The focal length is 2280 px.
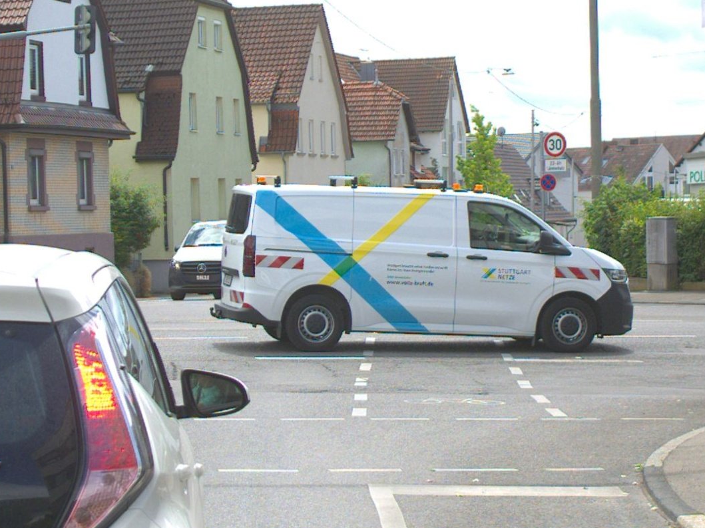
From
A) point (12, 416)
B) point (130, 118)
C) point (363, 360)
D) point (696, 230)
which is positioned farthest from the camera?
point (130, 118)

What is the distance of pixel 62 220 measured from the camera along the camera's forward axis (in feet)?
210

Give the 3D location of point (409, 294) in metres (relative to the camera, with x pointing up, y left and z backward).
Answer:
(-0.36, -0.67, -26.95)

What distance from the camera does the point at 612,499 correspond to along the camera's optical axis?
13189 mm

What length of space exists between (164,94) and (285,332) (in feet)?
162

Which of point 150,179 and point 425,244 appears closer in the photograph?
point 425,244

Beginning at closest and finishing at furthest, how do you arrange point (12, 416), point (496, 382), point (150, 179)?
point (12, 416), point (496, 382), point (150, 179)

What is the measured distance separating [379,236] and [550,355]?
2.45 meters

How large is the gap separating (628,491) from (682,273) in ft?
116

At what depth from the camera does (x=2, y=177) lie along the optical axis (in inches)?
2446

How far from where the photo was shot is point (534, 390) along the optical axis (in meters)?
22.4

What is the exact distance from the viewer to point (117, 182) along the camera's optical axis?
68.1 metres

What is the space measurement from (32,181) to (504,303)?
3628 cm

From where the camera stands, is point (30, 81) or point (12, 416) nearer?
point (12, 416)

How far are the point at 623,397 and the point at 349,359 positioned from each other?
5.22 m

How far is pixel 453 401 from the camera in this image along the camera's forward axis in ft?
67.2

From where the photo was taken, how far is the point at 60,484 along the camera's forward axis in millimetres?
4893

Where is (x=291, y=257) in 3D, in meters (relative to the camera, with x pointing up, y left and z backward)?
(0.08, 0.72, -26.60)

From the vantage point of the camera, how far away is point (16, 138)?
61.9 meters

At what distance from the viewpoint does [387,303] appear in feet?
88.3

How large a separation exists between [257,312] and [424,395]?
575 cm

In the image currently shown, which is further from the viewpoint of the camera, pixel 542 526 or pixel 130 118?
pixel 130 118

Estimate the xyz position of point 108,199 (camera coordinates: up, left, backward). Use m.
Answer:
(1.90, 7.27, -67.77)
